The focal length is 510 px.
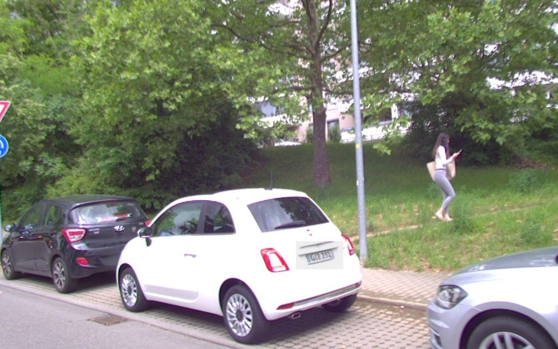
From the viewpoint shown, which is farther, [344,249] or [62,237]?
[62,237]

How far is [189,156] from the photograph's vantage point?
21.0 metres

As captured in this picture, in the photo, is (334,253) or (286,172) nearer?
(334,253)

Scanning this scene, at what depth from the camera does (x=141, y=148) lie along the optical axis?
18636 millimetres

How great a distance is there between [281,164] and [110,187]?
776cm

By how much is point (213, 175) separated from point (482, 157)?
1161cm

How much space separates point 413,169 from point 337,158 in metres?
3.90

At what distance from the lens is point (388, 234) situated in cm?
974

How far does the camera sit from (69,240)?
8.03m

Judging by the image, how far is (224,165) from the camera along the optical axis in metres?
21.1

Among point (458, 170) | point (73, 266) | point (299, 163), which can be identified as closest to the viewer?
point (73, 266)

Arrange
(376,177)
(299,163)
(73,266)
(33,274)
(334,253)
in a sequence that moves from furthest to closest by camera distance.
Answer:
(299,163), (376,177), (33,274), (73,266), (334,253)

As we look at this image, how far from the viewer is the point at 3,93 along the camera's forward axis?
48.2 feet

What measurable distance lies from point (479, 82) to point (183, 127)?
911cm

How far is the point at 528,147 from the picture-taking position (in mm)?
25401

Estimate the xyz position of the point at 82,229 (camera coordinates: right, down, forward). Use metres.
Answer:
(-3.05, 0.84, 8.06)

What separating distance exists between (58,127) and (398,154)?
16068 millimetres

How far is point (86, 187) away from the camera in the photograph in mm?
19387

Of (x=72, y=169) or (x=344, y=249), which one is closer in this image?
(x=344, y=249)

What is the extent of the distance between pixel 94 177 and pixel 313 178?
27.8 feet

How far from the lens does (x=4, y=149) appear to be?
1250 centimetres

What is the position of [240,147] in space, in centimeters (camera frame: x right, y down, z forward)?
(-183, -121, 2463)

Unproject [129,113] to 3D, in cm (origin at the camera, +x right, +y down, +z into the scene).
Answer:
(-483, -192, 1694)
